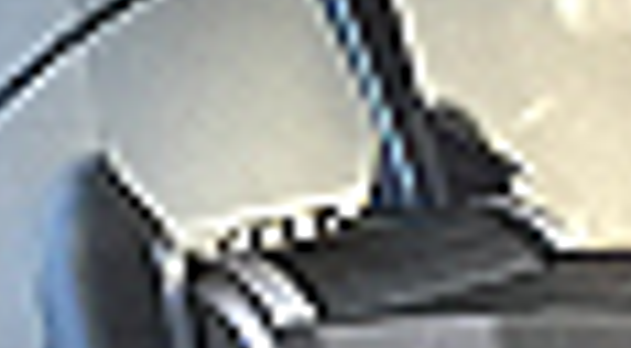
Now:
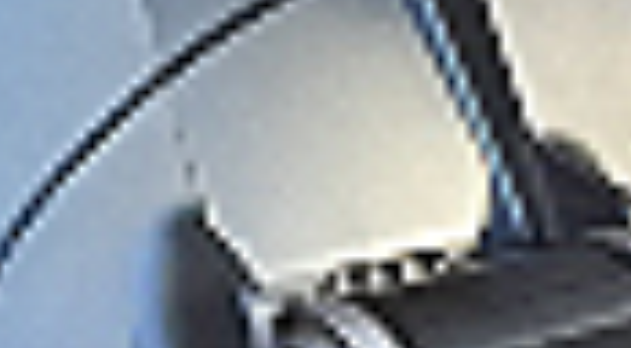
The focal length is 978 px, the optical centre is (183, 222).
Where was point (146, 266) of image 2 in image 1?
[57, 216]
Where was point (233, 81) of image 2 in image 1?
[144, 40]
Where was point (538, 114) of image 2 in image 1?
[429, 81]
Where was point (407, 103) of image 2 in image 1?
[308, 70]
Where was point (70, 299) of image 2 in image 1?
out of view
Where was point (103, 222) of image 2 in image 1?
[14, 170]
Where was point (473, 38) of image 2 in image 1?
[373, 11]
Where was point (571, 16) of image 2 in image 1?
out of view
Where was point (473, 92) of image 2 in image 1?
[370, 62]
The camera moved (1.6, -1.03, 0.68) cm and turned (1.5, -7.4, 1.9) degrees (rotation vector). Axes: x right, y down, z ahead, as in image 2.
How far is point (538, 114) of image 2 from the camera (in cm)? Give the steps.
Match in image 1: (429, 81)
Lens distortion: small
Corrected for the turn = (429, 81) rotated by (-1.5, 7.4, -1.9) degrees = (563, 91)
Disparity in x = 563 - 538 = 25 px
Pixels from centre = 563 - 183 = 380 px
Depth = (focal length × move right - pixels from centre × move ahead) / disparity = (978 × 1.6 - 380 × 0.68) / 25 = (1564.8 - 258.4) / 25 = 1306.4 / 25 = 52.3 cm
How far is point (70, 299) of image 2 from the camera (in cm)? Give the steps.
Match in image 1: out of view, so can't triangulate
Depth ≈ 41.6 cm
